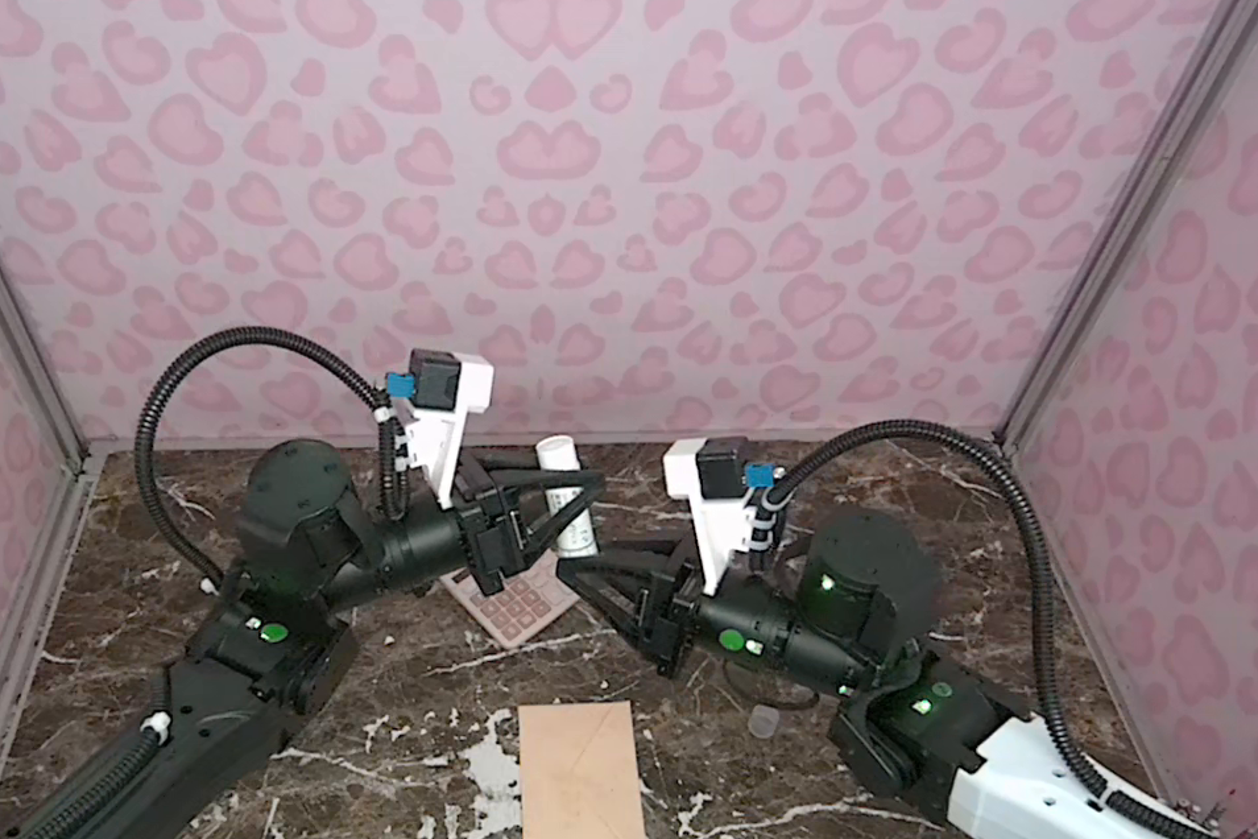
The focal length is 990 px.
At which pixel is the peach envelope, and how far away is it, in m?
(583, 786), 0.935 m
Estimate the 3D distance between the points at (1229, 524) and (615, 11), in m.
0.747
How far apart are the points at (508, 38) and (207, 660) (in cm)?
65.5
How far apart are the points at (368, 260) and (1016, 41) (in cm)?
65.5
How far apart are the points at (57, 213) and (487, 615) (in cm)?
61.2
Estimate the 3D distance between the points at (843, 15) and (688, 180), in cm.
19.7
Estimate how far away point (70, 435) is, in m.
1.237
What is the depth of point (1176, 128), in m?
0.935
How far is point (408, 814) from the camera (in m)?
0.923
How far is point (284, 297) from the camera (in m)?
1.109
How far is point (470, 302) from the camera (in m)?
1.122
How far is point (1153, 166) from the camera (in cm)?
96.7
